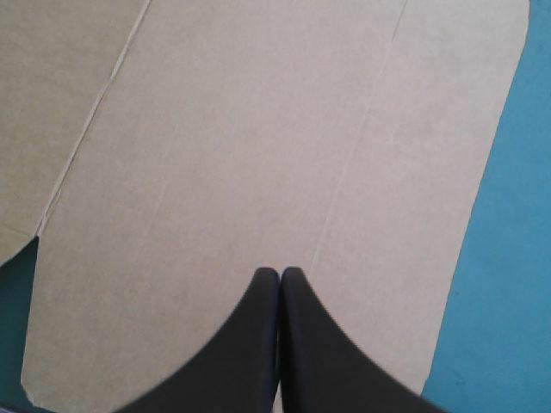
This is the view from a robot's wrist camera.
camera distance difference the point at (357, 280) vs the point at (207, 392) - 247 millimeters.
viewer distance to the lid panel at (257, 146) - 317 millimeters.
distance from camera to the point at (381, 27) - 337 millimeters.
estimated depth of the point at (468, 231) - 325 millimeters.
